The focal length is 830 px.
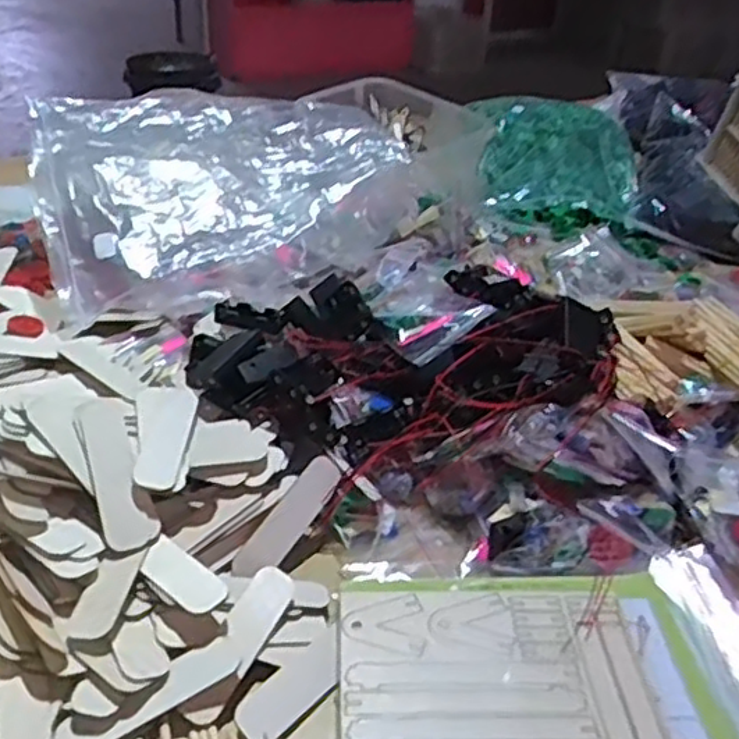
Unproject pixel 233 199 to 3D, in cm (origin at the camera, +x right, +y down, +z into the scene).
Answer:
(-13.7, -17.1, 83.5)

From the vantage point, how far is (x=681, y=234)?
102.0 centimetres

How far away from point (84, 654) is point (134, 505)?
0.310 feet

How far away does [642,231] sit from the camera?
3.430 ft

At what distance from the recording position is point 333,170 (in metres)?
0.875

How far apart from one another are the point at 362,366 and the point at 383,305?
2.45 inches

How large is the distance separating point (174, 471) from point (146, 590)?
0.259ft

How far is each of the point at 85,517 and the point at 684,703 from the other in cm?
38.0

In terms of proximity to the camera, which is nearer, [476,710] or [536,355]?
[476,710]

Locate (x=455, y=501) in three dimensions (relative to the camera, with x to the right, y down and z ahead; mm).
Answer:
(63, 97, 610)

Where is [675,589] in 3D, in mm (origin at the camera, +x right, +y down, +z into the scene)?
(199, 143, 541)

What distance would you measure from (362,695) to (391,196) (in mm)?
610

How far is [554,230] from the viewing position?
106.7 cm

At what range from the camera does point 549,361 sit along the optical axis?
25.06 inches

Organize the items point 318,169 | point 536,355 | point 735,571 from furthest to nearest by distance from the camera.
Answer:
point 318,169
point 536,355
point 735,571

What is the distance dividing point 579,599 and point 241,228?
47.3 cm

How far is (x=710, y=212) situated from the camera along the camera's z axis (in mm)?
1030

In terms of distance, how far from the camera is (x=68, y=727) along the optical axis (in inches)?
17.69

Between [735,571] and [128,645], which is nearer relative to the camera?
[128,645]

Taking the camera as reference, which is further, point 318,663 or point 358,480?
point 358,480

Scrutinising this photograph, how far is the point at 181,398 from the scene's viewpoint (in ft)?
2.000

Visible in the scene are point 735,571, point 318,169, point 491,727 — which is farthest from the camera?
point 318,169

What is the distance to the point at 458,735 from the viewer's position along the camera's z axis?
45.6 cm
